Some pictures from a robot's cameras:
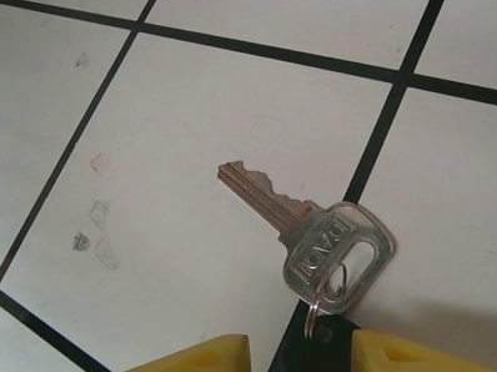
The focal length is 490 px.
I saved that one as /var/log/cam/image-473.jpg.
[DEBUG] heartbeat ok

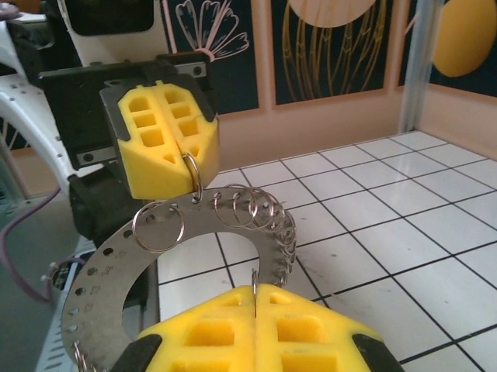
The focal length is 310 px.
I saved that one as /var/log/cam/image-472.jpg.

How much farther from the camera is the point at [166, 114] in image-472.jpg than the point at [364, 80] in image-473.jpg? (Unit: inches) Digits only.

1.1

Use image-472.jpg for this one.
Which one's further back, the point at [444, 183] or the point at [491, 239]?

point at [444, 183]

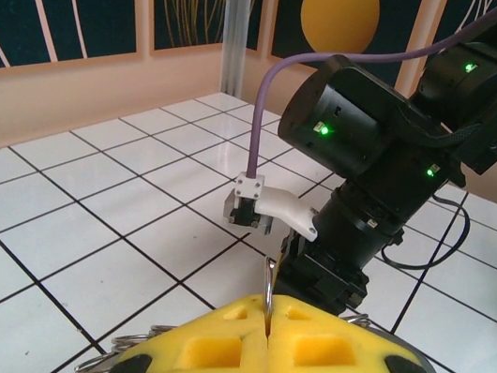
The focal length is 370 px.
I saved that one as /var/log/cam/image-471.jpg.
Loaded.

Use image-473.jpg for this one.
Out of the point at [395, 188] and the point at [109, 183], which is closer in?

point at [395, 188]

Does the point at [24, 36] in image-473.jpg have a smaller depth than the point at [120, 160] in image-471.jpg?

Yes

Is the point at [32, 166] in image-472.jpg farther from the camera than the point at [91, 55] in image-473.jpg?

Yes

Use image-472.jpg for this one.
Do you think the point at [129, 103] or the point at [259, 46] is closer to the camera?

point at [129, 103]

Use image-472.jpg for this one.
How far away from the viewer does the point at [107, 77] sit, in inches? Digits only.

6.7

